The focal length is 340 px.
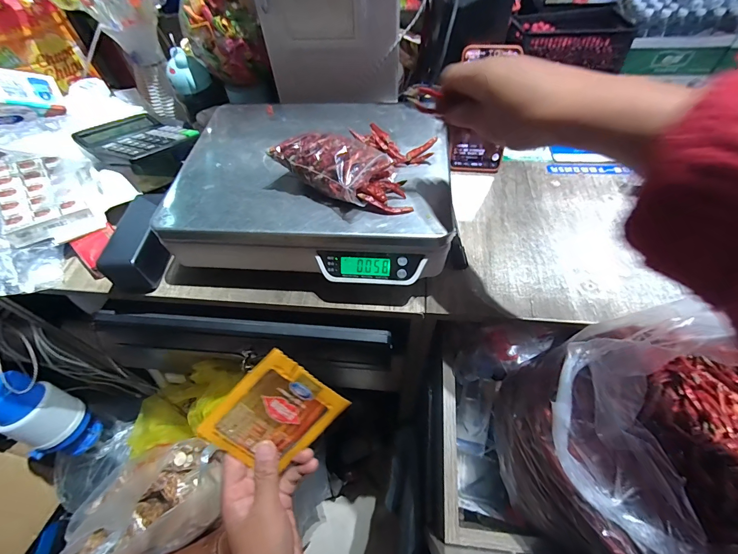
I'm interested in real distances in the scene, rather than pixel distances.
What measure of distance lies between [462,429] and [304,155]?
38.7 cm

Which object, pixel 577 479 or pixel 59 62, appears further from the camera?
pixel 59 62

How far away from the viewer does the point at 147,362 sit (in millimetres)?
690

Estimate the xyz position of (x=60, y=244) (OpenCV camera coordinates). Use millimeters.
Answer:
(-409, -44, 452)

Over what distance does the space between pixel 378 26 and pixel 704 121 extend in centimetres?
42.8

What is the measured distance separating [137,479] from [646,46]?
2.186 metres

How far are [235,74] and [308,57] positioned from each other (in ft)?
0.430

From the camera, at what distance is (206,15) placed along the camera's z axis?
483mm

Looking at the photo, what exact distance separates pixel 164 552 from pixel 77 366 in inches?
15.18

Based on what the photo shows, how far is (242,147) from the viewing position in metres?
0.448

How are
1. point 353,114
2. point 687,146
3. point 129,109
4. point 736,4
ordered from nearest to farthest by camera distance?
point 687,146, point 353,114, point 129,109, point 736,4

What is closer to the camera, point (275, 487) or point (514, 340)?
point (275, 487)

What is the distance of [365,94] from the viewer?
0.558 meters

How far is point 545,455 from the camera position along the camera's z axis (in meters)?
0.301

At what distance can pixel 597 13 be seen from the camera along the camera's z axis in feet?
4.879

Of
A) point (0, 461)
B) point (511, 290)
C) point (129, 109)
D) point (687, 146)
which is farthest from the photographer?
point (0, 461)

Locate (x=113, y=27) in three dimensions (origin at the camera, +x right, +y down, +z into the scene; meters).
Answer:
(-0.393, -0.382, 0.523)

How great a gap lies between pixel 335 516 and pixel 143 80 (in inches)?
44.80

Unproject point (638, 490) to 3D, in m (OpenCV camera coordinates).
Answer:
(0.216, 0.171, 0.273)

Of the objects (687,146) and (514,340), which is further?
(514,340)

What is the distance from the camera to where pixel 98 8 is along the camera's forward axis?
1.610ft

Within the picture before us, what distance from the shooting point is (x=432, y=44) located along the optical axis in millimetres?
522

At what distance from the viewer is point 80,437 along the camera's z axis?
67.0cm
